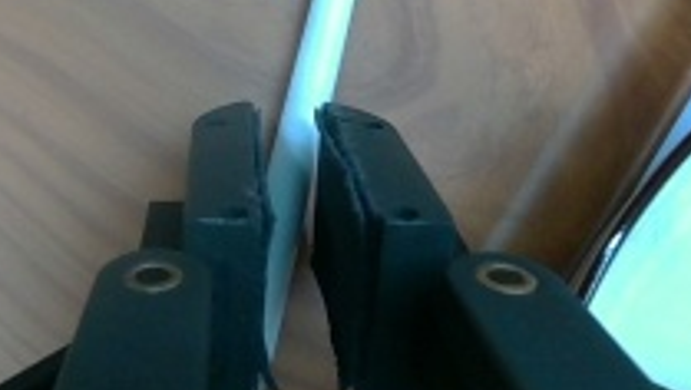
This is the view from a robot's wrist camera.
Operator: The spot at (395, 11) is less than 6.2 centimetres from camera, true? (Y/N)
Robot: N
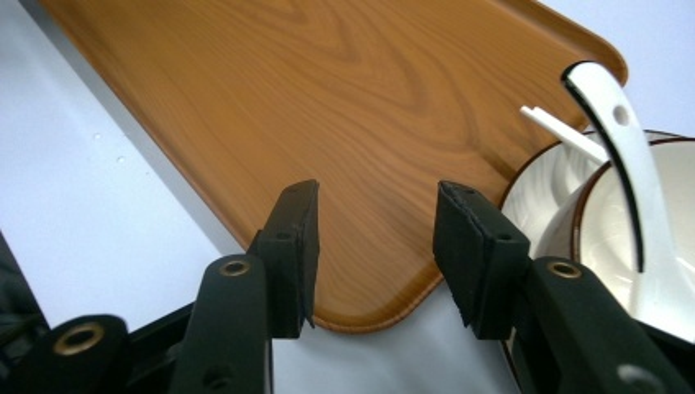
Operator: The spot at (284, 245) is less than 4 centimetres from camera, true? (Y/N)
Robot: N
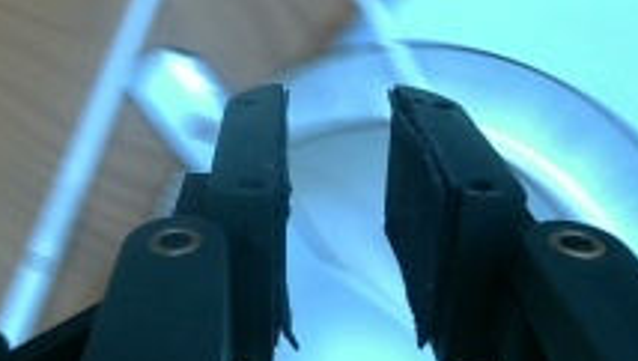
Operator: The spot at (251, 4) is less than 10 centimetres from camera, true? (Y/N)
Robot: N
